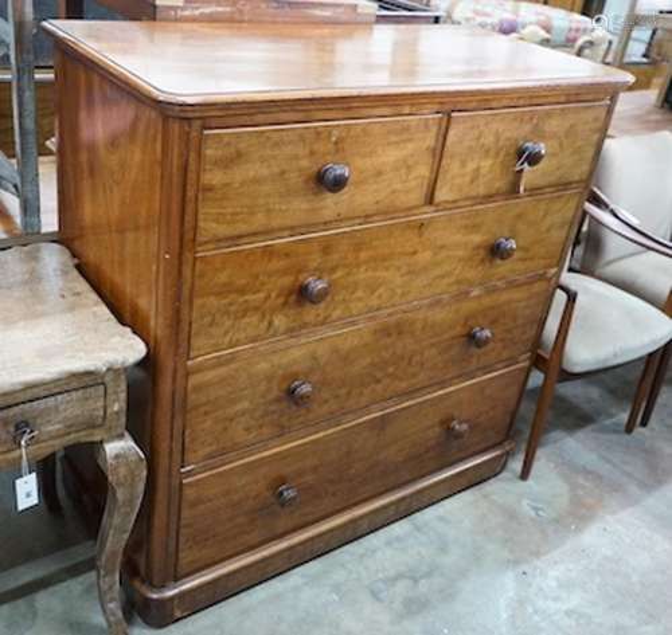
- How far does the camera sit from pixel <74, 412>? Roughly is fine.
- Approx. 2.4 meters.
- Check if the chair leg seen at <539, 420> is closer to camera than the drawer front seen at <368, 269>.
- No.
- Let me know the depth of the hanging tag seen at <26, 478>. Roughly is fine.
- Approx. 2.4 meters.
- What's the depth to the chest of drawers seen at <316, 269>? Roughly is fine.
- Approx. 2.6 meters.
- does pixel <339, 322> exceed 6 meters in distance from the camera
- No.
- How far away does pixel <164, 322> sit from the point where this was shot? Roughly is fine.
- Approx. 2.4 meters.
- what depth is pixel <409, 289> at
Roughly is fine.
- Approx. 2.8 meters.
